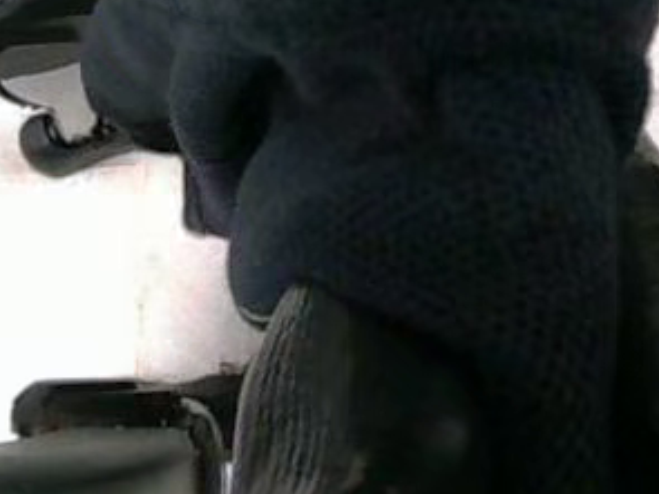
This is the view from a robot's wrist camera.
Of point [336, 233] and point [30, 296], the shallower in depth is point [336, 233].
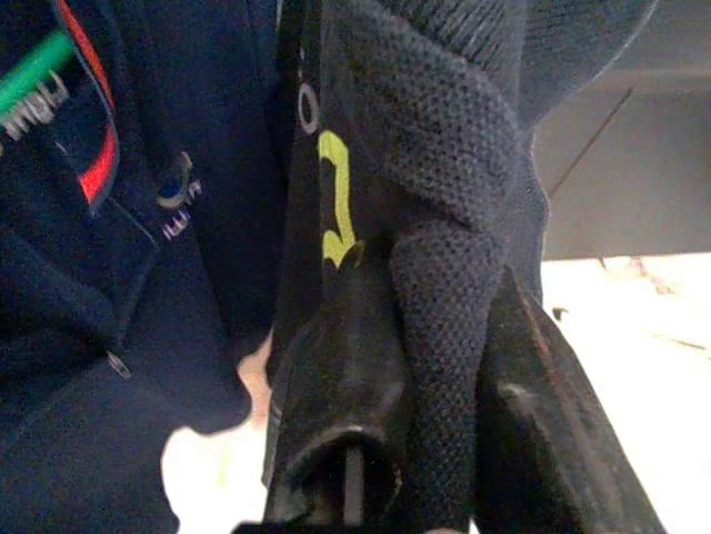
Of point [678, 316] and point [478, 57], the shallower in depth is point [478, 57].
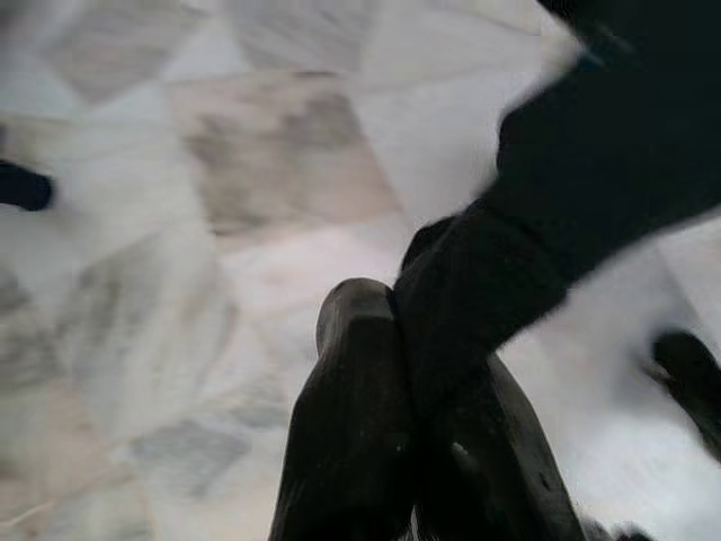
Of point [176, 46] and point [564, 395], the shallower in depth is point [564, 395].
